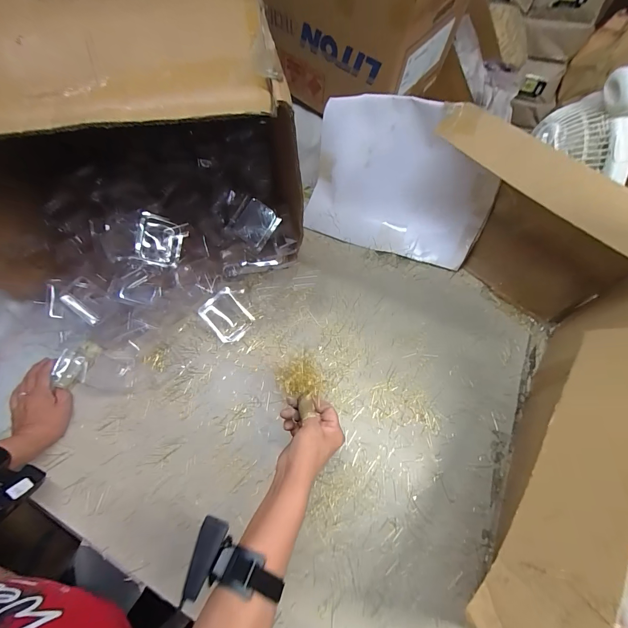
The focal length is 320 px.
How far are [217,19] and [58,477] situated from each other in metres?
0.73

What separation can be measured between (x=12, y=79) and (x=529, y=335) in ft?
2.94

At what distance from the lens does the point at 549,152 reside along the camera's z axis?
1.510ft

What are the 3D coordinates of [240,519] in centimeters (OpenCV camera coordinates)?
(-11.0, 30.9, 47.9)

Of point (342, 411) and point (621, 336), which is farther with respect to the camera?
point (342, 411)

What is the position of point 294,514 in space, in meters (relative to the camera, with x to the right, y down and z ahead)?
(-0.023, 0.227, 0.362)

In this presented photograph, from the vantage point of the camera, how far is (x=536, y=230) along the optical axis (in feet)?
1.91

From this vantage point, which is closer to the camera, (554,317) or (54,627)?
(54,627)

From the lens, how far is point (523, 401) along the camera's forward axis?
0.56 metres

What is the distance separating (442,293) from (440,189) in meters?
0.21

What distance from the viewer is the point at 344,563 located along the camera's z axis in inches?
17.92

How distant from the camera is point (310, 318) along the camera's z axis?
636 mm

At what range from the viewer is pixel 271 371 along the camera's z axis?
58.6cm

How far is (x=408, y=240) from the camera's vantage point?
70.5 centimetres

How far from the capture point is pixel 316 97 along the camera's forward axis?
2.930 ft

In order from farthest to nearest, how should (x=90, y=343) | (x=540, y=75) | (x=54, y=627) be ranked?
1. (x=540, y=75)
2. (x=90, y=343)
3. (x=54, y=627)

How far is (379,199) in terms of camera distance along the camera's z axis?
720mm

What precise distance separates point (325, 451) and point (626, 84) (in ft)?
2.50

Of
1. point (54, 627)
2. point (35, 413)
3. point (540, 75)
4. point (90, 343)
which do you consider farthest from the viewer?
point (540, 75)

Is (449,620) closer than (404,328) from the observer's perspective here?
Yes

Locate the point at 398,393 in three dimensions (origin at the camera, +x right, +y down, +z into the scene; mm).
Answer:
(150, 141, 568)

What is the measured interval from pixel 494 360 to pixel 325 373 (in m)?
0.32

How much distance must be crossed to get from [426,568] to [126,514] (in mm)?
451
